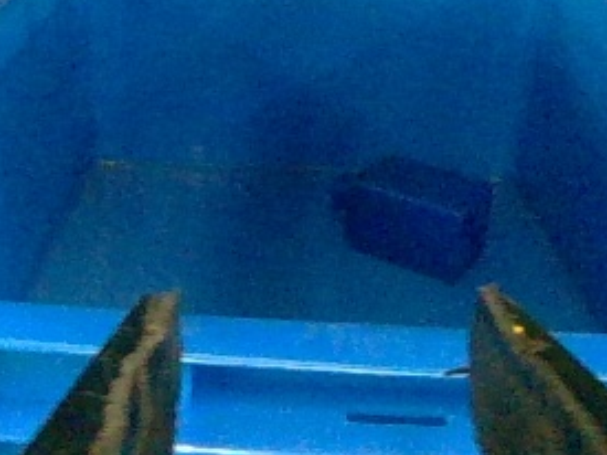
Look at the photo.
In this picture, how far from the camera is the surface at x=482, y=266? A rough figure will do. I'd say 20in.
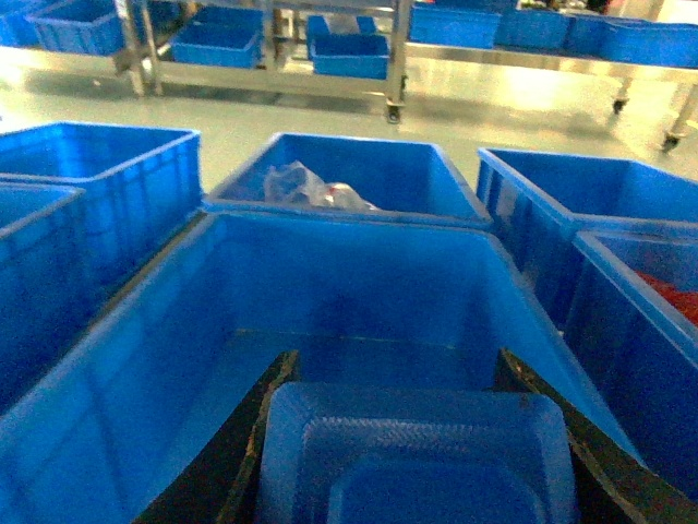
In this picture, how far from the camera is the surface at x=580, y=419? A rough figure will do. I'd say 3in.
